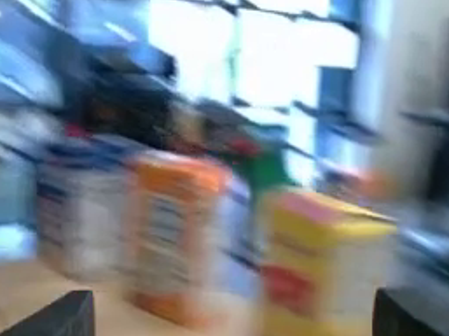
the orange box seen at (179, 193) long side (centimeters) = 13.1
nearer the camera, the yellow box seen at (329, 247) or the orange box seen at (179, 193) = yellow box
